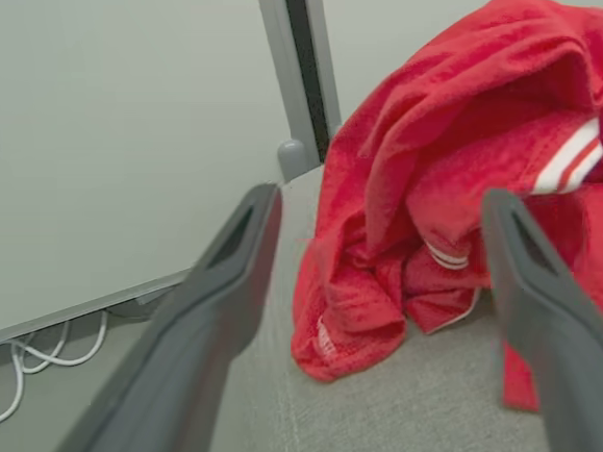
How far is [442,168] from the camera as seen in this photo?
216 mm

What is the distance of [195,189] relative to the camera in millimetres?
726

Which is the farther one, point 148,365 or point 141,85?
point 141,85

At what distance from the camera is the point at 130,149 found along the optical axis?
0.670 metres

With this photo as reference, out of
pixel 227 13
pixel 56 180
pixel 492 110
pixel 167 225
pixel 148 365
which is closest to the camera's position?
pixel 148 365

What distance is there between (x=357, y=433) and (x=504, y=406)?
0.230ft

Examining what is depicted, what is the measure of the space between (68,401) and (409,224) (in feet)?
2.208

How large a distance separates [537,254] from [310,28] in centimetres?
59.9

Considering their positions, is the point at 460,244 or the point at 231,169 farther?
the point at 231,169

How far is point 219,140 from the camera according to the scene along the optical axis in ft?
2.263

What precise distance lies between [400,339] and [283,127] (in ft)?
1.573

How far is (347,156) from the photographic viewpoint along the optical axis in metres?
0.302

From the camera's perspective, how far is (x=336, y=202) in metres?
0.302

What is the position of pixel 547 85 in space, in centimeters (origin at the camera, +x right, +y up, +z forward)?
(9.8, 5.6, 18.8)

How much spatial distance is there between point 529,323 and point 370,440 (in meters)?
0.187

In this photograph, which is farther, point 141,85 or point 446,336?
point 141,85

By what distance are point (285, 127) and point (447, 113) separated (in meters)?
0.509

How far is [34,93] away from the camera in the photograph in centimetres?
60.8

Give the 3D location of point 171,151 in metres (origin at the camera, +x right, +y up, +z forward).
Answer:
(-0.165, 0.098, 0.684)

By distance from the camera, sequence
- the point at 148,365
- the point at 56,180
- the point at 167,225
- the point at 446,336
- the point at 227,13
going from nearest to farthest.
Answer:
the point at 148,365, the point at 446,336, the point at 227,13, the point at 56,180, the point at 167,225

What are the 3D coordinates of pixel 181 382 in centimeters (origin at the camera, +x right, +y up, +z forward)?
(-1.5, -2.0, 7.2)

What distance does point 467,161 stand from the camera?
0.208 metres

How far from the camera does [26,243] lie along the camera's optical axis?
0.716 metres
